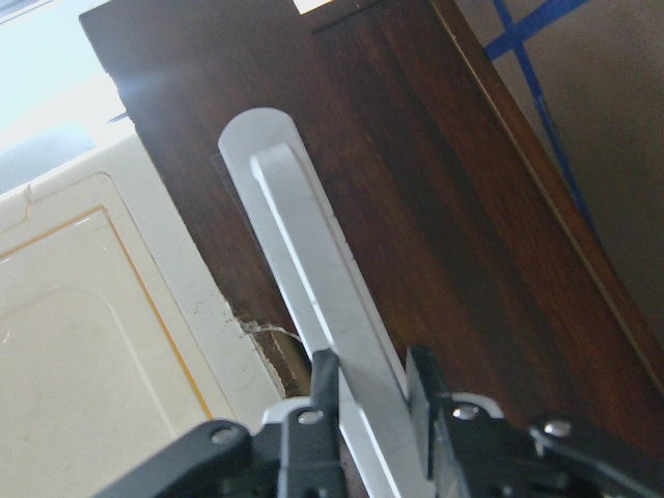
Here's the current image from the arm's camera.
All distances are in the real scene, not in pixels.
Straight-line distance, pixel x=607, y=187 to pixel x=187, y=270: 22.8 cm.
Between pixel x=213, y=471 and pixel x=187, y=270, the object deeper in the scene is pixel x=187, y=270.
Looking at pixel x=334, y=294 and pixel x=390, y=48, the camera sits closer to pixel x=334, y=294.
The distance from pixel x=334, y=294 to pixel x=194, y=308 is 14.1 cm.
The depth of pixel x=127, y=319 is 26.7 cm.
Pixel x=194, y=308 lies at roughly 26.8 cm from the camera.
